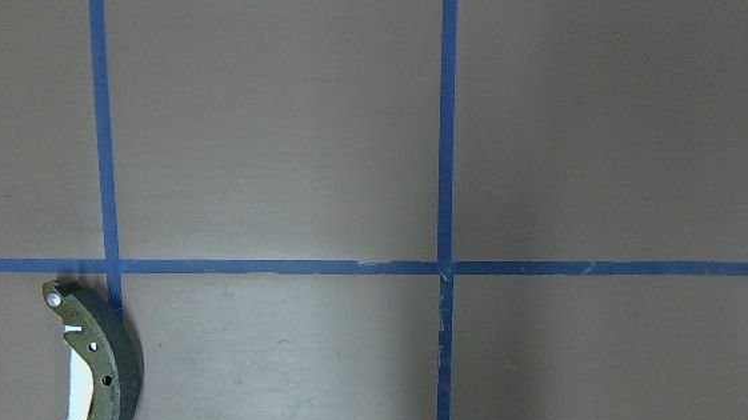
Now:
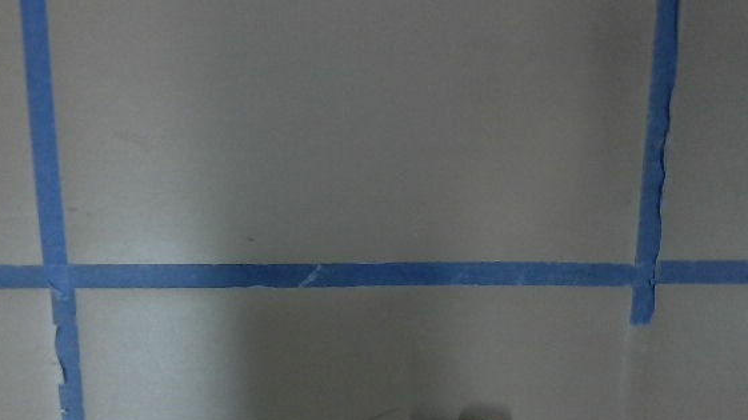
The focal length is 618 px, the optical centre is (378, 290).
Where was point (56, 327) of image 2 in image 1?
[442, 297]
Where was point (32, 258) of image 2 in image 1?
[431, 257]
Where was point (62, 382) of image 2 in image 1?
[441, 329]
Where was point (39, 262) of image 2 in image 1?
[435, 259]
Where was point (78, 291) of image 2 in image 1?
[455, 276]
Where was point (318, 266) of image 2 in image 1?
[592, 262]
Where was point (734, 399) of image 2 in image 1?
out of view
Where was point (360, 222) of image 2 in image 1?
[618, 238]
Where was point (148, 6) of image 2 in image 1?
[511, 120]
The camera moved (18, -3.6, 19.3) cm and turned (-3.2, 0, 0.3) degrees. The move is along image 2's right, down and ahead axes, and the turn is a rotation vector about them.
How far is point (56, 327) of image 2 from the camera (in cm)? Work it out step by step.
In image 1: (442, 297)
Lens distortion: small
Corrected for the turn = (442, 297) rotated by (3.2, 0, -0.3) degrees = (442, 262)
Shift in x = 442 - 56 = 386 px
Pixels from centre = 442 - 378 = 64 px
Depth = (focal length × move right - pixels from centre × move ahead) / shift = (618 × 18 - 64 × 19.3) / 386 = (11124 - 1235.2) / 386 = 9888.8 / 386 = 25.6 cm
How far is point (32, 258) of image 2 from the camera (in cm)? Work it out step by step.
In image 1: (431, 257)
Lens distortion: small
Corrected for the turn = (431, 257) rotated by (3.2, 0, -0.3) degrees = (431, 222)
Shift in x = 431 - 32 = 399 px
Pixels from centre = 431 - 378 = 53 px
Depth = (focal length × move right - pixels from centre × move ahead) / shift = (618 × 18 - 53 × 19.3) / 399 = (11124 - 1022.9) / 399 = 10101.1 / 399 = 25.3 cm
